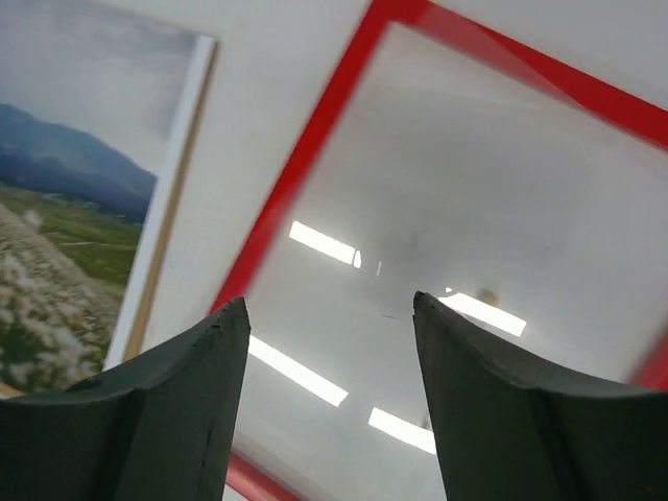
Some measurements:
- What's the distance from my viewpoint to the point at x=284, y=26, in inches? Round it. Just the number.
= 13
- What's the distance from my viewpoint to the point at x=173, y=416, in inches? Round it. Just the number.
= 3
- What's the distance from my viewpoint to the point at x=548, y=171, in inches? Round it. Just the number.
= 12
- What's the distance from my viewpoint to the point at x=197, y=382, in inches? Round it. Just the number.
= 4
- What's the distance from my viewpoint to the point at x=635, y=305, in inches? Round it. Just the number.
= 12
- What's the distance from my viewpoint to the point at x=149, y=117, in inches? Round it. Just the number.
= 15
